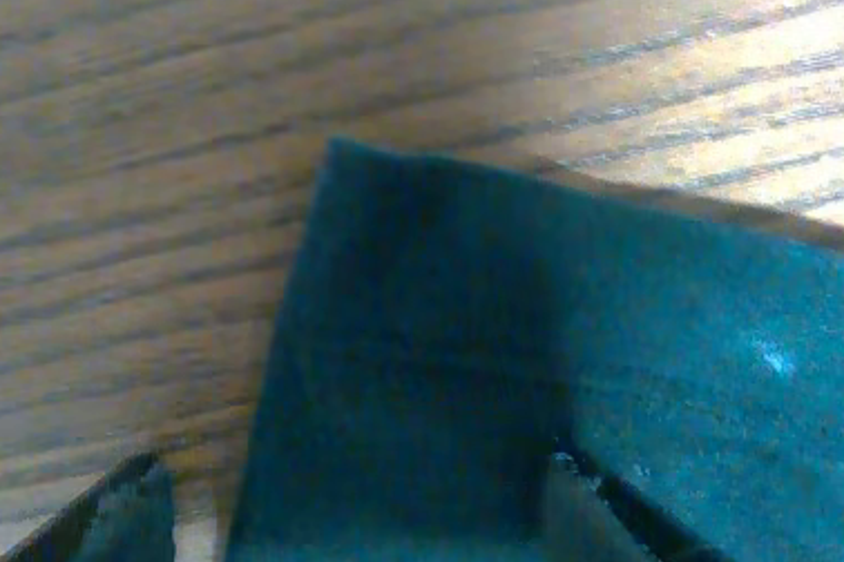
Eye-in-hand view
> wrist camera vertical offset from the gripper axis to the fabric located at [825, 409]
up by 1.0 centimeters
> Should the TCP slide left or right to align with the fabric located at [825, 409]?
right
